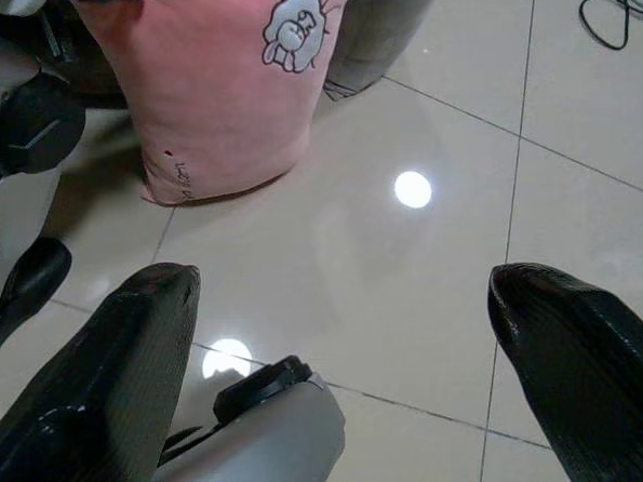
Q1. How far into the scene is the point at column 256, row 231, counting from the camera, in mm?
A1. It's about 663 mm away.

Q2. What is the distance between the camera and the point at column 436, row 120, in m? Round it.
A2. The point at column 436, row 120 sits about 0.83 m away.

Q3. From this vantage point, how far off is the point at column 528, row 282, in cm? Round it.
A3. The depth is 9 cm.

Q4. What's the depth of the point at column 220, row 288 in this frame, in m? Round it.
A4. 0.63 m or so.

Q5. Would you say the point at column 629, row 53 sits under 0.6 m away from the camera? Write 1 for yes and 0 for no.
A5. 0

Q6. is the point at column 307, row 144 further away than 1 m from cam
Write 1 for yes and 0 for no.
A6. 0

